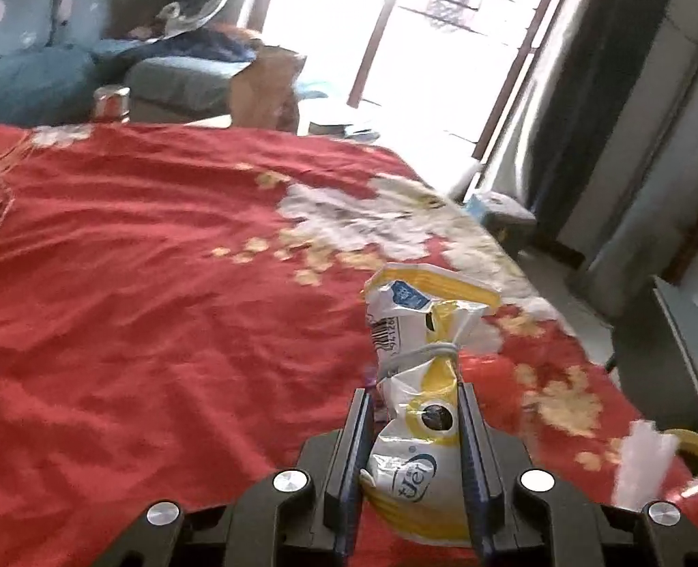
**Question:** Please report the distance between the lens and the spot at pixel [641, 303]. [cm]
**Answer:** Maybe 114.7 centimetres.

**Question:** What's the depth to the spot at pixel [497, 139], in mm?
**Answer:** Estimated at 2088 millimetres.

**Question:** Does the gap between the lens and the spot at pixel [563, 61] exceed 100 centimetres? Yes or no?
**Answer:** Yes

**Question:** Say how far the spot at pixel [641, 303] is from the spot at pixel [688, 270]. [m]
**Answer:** 0.705 metres

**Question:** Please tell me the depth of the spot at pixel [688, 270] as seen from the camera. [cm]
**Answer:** Somewhere near 148.7 centimetres.

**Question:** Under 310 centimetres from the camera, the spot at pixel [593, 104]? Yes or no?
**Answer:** Yes

